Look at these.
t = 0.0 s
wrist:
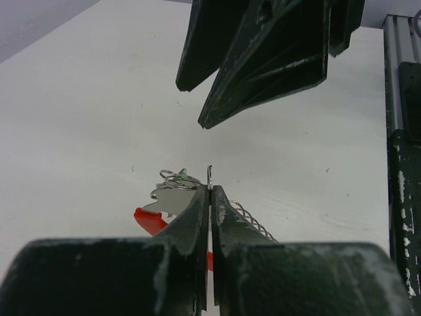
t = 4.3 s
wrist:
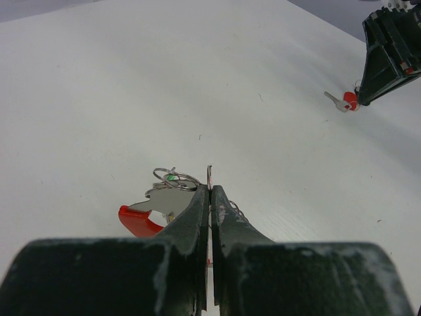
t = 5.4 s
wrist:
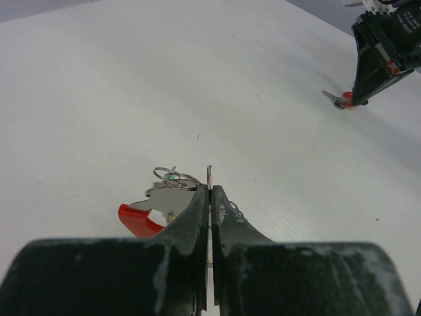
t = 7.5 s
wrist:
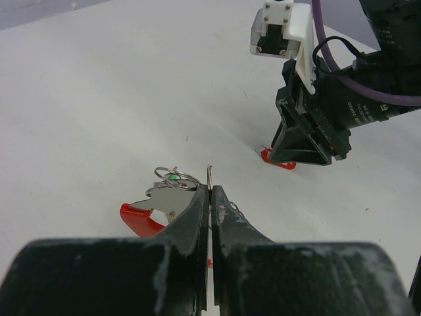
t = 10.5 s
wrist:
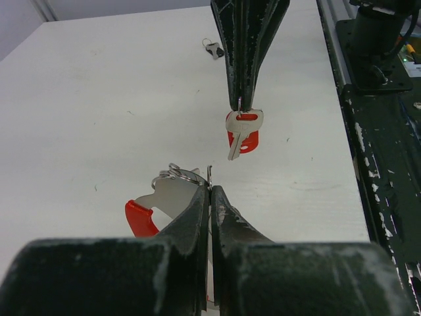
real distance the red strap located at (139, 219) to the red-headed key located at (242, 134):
9.6 cm
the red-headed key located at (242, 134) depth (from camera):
17.3 cm
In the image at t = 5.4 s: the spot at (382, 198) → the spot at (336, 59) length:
32.5 cm
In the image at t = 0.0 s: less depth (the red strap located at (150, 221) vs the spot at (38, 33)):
the red strap located at (150, 221)
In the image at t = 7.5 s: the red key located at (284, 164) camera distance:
34.2 cm
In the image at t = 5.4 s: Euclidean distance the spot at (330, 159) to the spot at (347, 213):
8.2 cm
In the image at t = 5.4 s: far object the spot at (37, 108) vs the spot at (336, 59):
the spot at (336, 59)
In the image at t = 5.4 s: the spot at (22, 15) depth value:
44.7 cm
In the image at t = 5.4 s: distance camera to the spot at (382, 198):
33.3 cm
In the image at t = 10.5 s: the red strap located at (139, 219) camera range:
18.5 cm
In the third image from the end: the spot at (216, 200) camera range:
11.5 cm
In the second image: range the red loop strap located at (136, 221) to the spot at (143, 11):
49.1 cm
